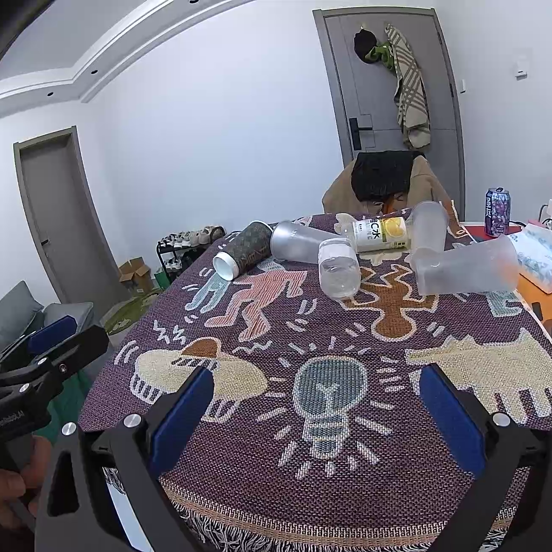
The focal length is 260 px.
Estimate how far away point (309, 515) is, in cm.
15.0
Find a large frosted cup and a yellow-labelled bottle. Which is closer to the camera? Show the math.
Large frosted cup: at (463, 267), depth ≈ 33.1 cm
Yellow-labelled bottle: at (379, 235), depth ≈ 48.9 cm
Depths: 33.1 < 48.9
Closer: large frosted cup
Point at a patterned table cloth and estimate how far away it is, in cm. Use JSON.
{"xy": [340, 339], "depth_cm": 32.6}
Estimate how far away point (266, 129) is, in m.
1.596
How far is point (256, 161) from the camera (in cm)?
173.7
